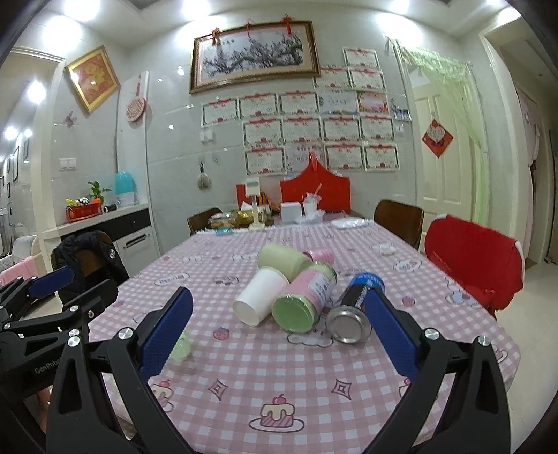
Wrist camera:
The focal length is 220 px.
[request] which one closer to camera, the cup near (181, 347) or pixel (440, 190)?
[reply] the cup near (181, 347)
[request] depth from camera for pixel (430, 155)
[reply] 1.836 m
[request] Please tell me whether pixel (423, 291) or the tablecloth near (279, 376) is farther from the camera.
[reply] pixel (423, 291)
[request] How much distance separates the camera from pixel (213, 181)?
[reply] 1.462 m
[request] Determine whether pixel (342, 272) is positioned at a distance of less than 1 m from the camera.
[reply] yes
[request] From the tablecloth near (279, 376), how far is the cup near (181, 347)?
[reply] 0.131 m
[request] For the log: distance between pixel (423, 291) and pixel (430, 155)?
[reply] 2.241 m
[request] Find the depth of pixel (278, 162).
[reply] 1.404 m
